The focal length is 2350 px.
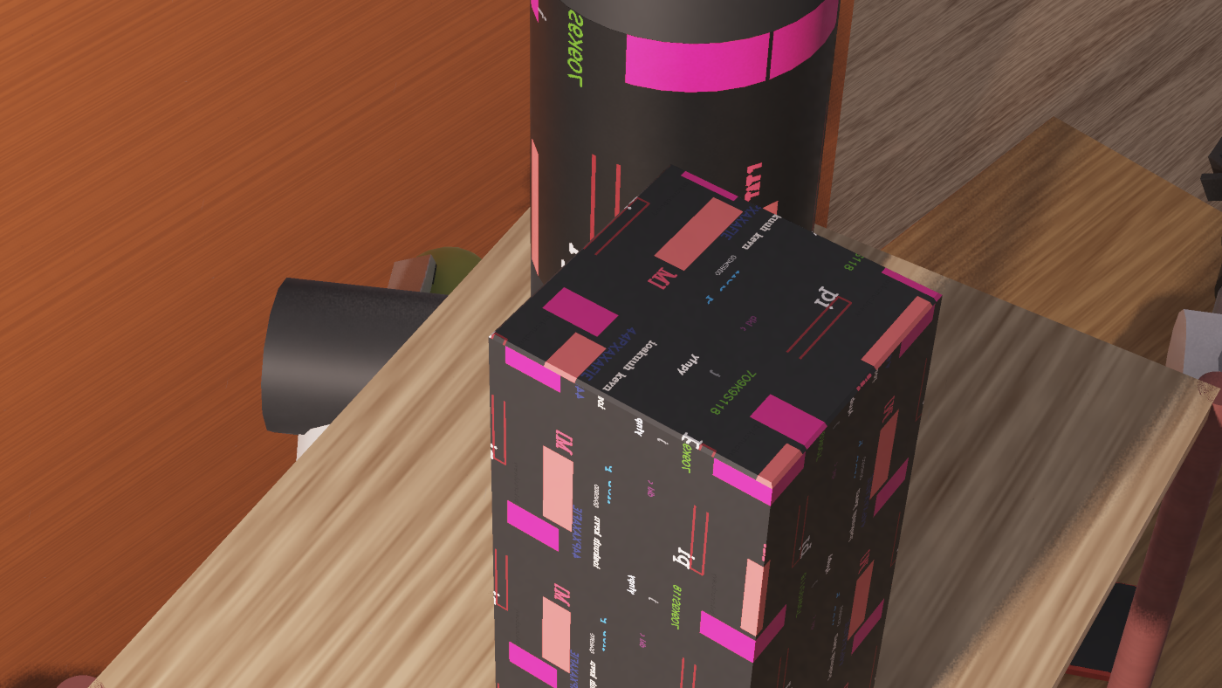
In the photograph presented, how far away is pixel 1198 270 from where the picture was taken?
168.1 cm

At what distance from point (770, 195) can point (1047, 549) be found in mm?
139

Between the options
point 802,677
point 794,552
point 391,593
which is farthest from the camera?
point 391,593

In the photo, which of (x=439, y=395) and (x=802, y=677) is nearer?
(x=802, y=677)

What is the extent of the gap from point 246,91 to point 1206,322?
609 mm

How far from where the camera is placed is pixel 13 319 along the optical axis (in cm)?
135.5

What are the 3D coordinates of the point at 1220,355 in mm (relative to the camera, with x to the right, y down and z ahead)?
(375, 7, 1447)

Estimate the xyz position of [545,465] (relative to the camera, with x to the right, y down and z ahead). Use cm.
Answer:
(-1.5, 2.7, 52.7)

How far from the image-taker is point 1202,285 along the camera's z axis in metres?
1.670

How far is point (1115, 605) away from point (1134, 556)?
5.1cm

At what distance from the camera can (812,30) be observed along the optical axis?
0.642 m

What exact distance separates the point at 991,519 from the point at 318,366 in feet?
1.622

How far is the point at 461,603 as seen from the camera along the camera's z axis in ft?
2.257

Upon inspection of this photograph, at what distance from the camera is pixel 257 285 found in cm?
151.0

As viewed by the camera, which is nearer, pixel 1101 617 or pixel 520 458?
pixel 520 458

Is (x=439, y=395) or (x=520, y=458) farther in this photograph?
(x=439, y=395)

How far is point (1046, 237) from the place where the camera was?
1.701 m

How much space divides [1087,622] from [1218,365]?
0.799 metres

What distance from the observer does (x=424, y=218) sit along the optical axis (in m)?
1.612

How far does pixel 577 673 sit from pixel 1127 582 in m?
0.969

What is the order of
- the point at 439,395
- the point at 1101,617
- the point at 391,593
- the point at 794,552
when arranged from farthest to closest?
the point at 1101,617 → the point at 439,395 → the point at 391,593 → the point at 794,552

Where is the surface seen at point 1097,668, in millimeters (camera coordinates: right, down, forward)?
(295, 197, 1424)

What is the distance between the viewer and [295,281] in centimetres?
116.5
